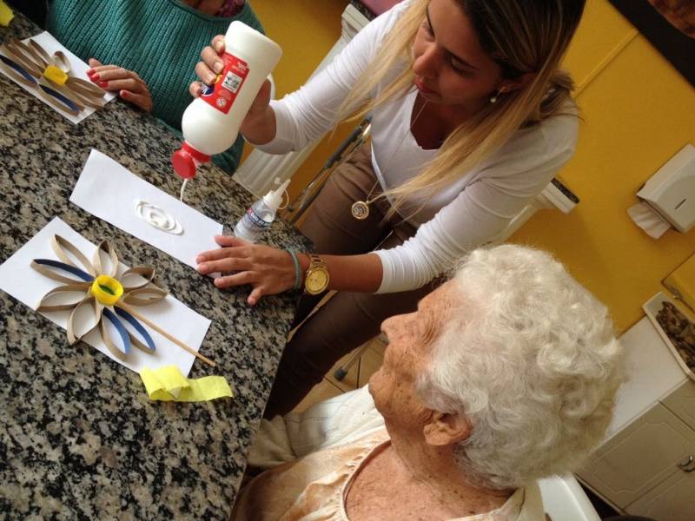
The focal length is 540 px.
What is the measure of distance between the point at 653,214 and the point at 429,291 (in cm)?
167

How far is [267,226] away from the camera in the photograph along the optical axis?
1.03 m

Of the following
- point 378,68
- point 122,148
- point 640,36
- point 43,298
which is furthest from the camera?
point 640,36

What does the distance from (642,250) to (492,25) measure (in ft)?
6.93

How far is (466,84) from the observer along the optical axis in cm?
100

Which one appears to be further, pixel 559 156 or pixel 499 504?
pixel 559 156

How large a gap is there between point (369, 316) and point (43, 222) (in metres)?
0.79

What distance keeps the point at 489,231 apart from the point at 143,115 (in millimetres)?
775

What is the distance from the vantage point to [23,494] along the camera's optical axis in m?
0.53

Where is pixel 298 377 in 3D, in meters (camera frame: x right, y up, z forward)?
(-0.13, -0.31, 1.41)

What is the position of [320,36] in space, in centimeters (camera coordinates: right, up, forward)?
(-11, 93, 223)

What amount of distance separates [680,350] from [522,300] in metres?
2.14

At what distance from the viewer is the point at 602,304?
29.9 inches

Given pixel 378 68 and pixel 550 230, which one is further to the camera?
pixel 550 230

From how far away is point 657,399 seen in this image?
94.0 inches

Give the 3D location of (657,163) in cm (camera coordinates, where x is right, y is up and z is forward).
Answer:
(140, 44, 243)

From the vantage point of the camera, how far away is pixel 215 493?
0.68 m

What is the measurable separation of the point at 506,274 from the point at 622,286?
223 centimetres

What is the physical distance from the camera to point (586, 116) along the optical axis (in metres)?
2.36

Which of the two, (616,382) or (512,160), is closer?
(616,382)

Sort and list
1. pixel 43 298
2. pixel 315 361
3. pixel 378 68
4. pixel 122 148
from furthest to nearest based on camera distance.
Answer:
1. pixel 315 361
2. pixel 378 68
3. pixel 122 148
4. pixel 43 298

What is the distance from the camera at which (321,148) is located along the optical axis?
249cm

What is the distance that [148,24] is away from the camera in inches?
50.3
